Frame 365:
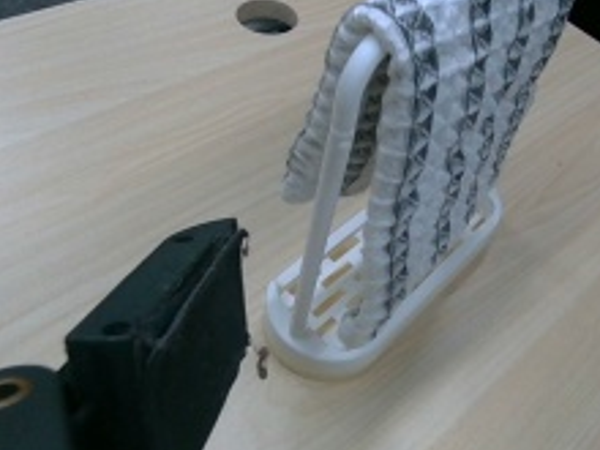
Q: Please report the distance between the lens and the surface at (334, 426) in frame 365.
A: About 11.2 inches.
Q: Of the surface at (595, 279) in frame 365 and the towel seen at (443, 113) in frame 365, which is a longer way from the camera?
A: The surface at (595, 279) in frame 365.
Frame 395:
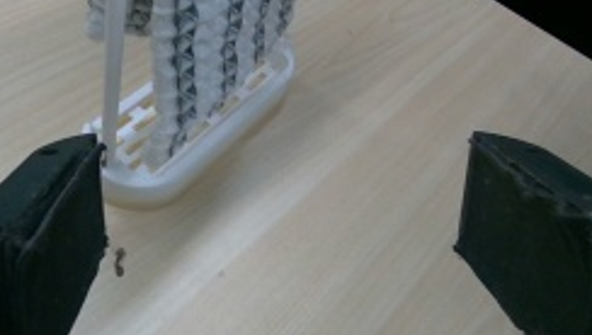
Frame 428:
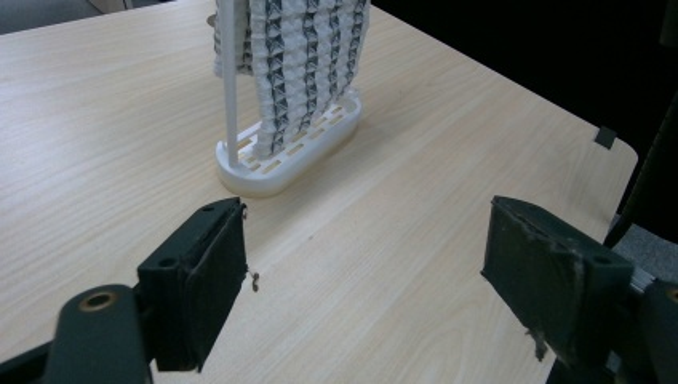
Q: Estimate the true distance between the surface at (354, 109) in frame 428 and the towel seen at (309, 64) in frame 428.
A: About 4.7 inches.
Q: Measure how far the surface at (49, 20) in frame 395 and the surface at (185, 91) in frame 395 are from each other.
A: About 7.9 inches.
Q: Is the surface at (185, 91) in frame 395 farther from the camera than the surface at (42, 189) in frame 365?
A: No.
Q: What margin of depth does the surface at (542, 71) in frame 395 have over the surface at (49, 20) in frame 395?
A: About 4.7 inches.
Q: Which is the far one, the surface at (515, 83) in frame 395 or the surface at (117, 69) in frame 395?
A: The surface at (515, 83) in frame 395.
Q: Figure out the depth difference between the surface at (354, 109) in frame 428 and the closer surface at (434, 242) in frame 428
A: About 2.2 inches.
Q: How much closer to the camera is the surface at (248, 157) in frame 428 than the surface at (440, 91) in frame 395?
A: 5.0 inches.
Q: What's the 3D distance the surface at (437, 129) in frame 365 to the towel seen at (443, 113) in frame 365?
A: About 0.2 inches.
